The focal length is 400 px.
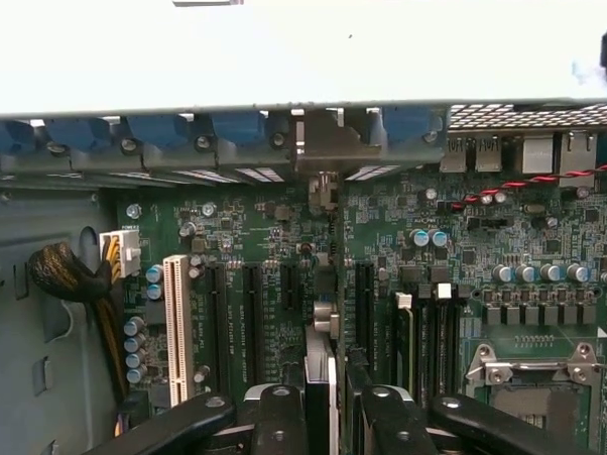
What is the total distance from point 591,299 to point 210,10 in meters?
0.245

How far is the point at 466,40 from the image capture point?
0.065 meters

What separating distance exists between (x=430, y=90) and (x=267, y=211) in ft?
0.514

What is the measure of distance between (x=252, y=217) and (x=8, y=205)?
10.9 cm

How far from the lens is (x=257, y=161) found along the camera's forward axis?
0.109 meters

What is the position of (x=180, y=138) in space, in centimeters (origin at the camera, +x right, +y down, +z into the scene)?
(-3.1, -2.3, 10.1)

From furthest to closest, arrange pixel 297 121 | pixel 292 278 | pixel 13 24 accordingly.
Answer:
pixel 292 278 → pixel 297 121 → pixel 13 24

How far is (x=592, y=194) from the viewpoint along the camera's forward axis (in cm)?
21.5

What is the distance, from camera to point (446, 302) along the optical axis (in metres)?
0.206

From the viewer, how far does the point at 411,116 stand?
0.311ft

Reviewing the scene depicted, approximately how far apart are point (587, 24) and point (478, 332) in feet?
0.614

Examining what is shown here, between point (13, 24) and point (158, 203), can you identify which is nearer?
point (13, 24)

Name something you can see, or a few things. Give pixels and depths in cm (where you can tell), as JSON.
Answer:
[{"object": "green motherboard", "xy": [462, 262], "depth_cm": 21.8}, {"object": "gpu", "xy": [322, 378]}]

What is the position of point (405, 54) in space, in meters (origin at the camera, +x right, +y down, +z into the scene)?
(0.017, -0.028, 0.066)

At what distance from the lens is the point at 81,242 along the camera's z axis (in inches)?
7.72

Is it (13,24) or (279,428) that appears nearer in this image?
(13,24)

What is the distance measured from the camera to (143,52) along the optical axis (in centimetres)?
6.6

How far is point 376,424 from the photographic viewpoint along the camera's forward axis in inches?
3.45
